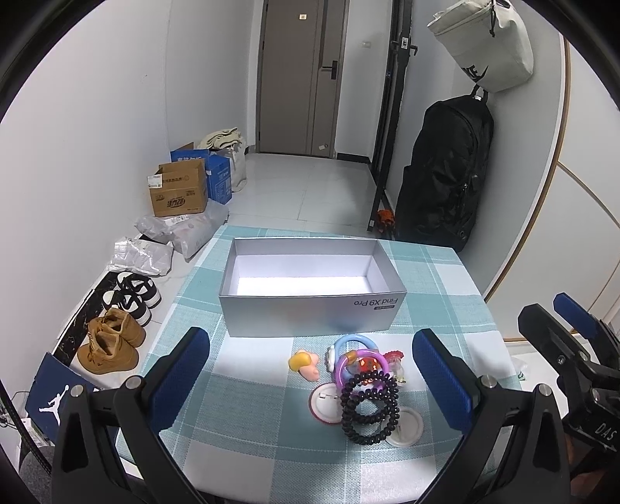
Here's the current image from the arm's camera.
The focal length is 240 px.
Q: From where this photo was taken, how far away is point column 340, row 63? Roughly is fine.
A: Around 1707 mm.
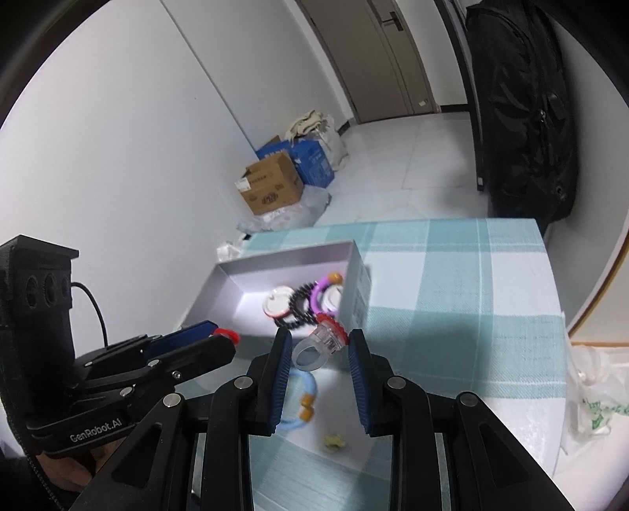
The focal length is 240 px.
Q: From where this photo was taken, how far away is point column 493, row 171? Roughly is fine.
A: Around 335 mm.
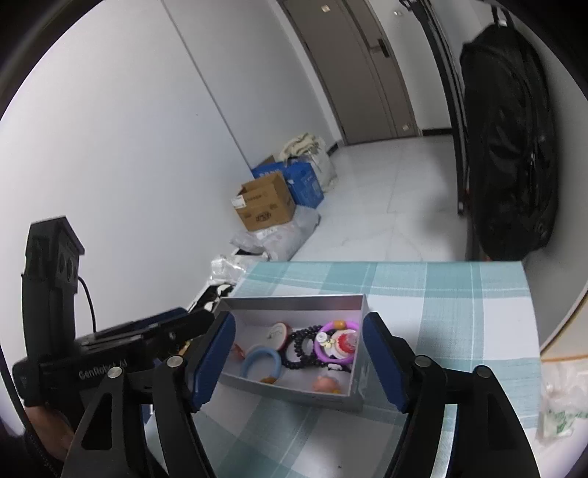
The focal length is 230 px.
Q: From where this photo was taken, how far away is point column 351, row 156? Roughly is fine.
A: Around 1984 mm.
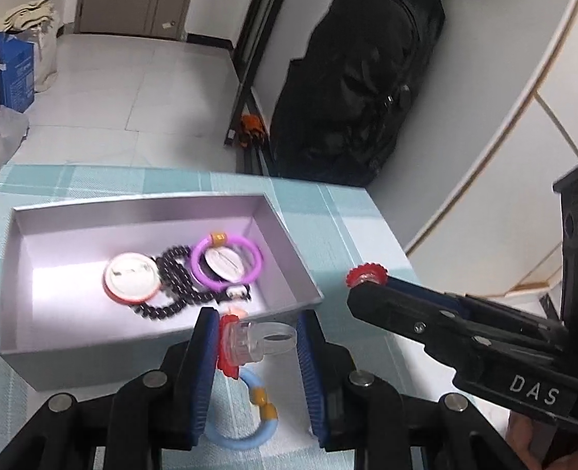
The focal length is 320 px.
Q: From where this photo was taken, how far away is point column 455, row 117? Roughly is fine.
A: Around 428 mm.
